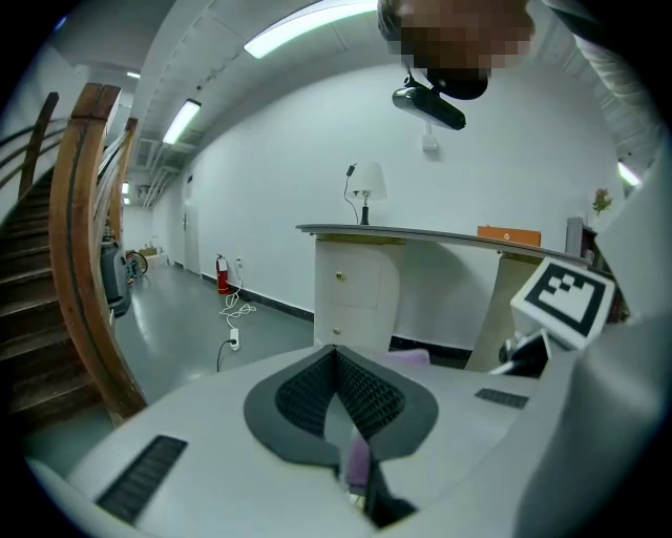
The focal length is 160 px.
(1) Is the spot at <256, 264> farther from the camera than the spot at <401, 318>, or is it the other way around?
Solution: the spot at <256, 264>
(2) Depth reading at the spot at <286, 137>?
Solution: around 44.3 inches
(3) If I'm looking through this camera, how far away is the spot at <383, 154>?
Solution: around 33.8 inches
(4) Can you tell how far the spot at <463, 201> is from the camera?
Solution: around 28.4 inches
